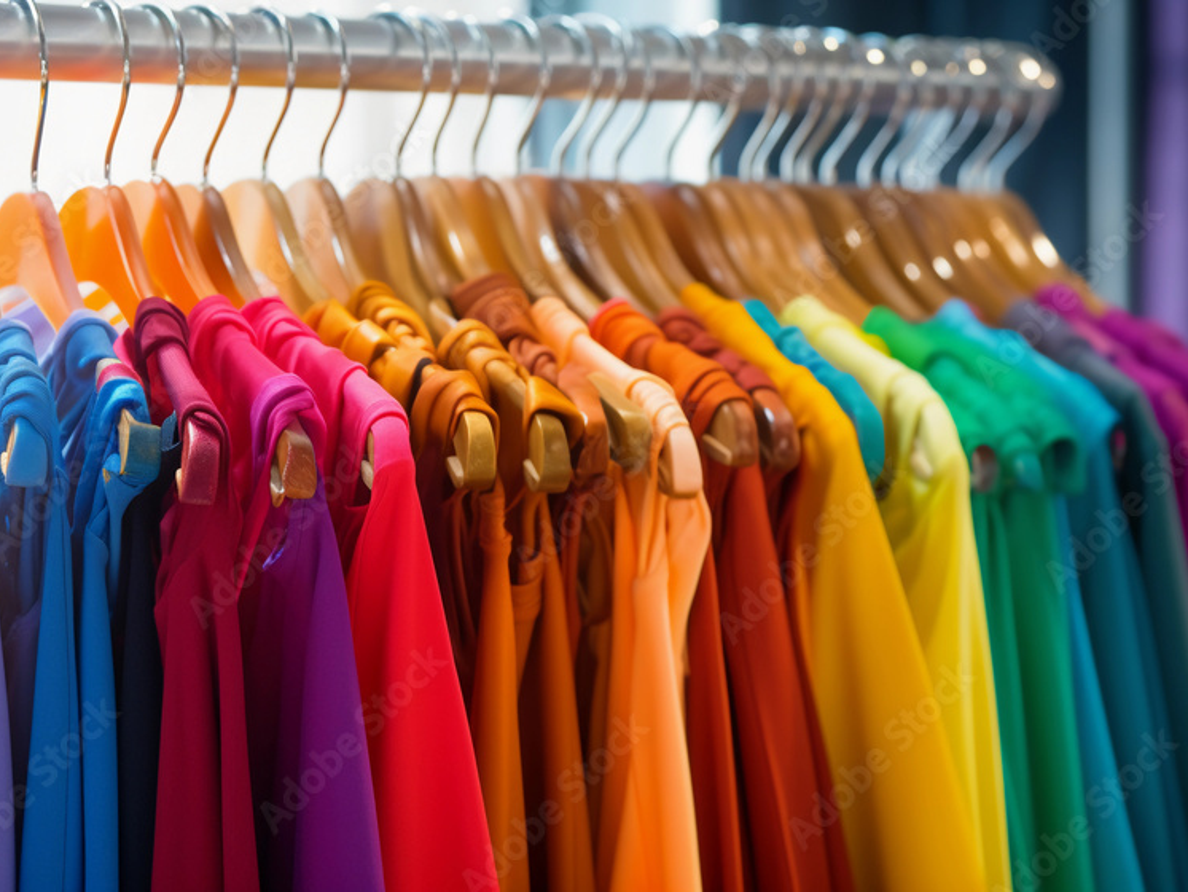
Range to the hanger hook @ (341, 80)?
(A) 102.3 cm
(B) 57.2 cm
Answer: A
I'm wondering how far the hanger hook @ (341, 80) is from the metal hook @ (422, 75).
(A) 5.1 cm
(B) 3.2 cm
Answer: A
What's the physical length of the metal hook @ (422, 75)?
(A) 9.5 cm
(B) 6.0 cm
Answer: A
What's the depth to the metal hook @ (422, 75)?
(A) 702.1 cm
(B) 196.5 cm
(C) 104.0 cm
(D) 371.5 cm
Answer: C
